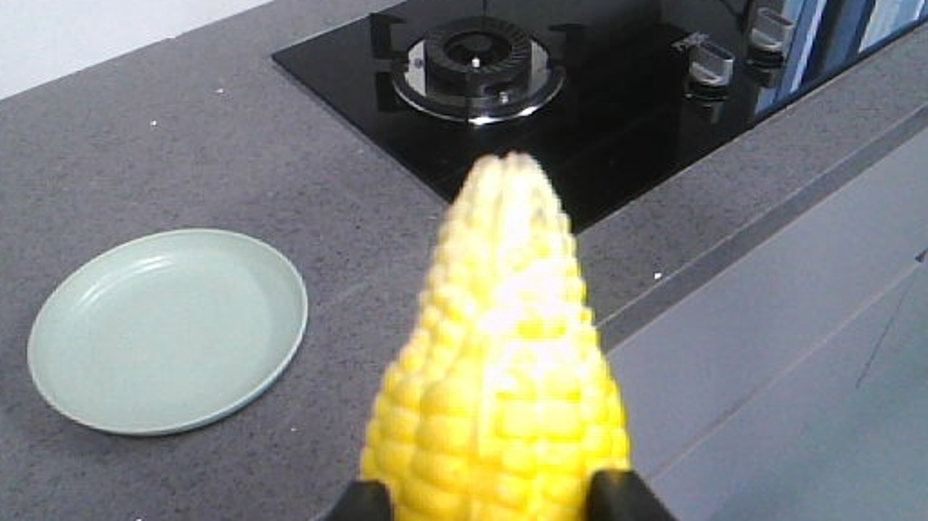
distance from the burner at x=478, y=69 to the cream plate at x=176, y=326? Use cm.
about 38.5 cm
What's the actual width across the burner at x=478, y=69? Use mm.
about 171 mm
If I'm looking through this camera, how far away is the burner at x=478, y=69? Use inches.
about 34.1 in
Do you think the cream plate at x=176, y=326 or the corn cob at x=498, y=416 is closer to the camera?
the corn cob
